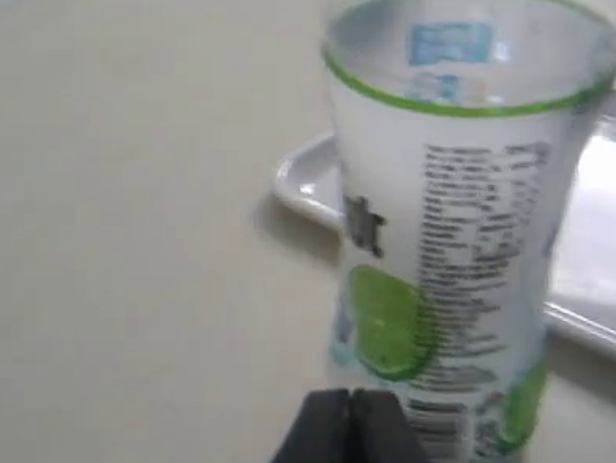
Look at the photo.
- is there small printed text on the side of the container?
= yes, there's a block of small dark print on its side.
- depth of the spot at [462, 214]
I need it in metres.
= 0.176
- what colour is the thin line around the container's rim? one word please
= green
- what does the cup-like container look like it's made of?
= probably plastic
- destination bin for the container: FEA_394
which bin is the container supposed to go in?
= it's supposed to go in bin FEA_394.
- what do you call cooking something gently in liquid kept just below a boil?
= simmering
